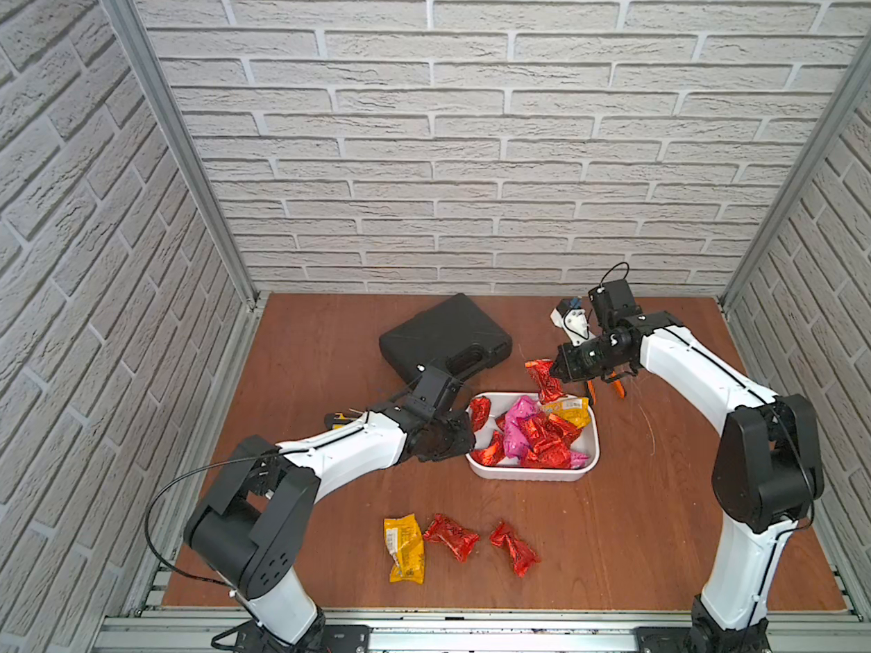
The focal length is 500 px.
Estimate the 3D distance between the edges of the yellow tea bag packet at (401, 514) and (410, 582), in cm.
10.5
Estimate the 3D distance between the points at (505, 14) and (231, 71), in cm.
47.3
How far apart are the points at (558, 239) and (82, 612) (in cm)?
107.9
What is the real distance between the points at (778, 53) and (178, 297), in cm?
115.0
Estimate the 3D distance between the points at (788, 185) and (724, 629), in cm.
84.0
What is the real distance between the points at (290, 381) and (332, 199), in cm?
39.7
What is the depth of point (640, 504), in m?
0.916
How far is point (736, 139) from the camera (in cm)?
96.2
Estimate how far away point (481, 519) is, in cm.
89.0
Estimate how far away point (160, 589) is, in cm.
82.7
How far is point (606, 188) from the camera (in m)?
1.046
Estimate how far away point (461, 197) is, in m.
1.063
